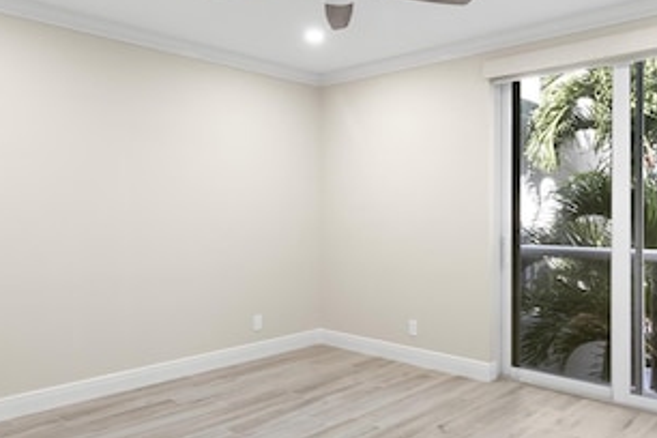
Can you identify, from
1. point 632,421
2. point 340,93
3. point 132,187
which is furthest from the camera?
point 340,93

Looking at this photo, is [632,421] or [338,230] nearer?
[632,421]

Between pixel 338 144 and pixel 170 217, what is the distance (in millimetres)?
1714

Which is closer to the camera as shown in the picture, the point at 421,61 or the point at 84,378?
the point at 84,378

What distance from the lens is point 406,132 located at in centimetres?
479

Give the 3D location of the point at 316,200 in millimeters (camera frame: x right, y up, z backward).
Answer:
(-101, 170, -5438)

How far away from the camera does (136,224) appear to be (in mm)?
4179

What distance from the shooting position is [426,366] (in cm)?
461

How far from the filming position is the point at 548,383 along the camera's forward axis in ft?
13.3

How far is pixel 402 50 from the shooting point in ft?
15.0

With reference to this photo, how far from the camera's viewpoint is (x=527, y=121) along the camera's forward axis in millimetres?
4302

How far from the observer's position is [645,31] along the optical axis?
345cm

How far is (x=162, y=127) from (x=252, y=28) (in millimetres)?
990

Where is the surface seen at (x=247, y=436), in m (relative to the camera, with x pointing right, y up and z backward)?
(-0.44, -1.21, -3.23)

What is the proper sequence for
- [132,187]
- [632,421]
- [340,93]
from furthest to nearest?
[340,93] → [132,187] → [632,421]

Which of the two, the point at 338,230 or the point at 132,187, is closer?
the point at 132,187

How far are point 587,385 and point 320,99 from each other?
3.31m

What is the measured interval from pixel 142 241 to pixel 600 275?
320 centimetres

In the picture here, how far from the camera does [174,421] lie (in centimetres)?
347

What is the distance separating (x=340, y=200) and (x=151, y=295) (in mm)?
1892

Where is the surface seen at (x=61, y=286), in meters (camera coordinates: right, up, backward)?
(-1.71, -0.44, -3.79)

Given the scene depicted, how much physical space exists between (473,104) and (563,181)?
0.88 meters

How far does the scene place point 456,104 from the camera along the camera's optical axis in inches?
176
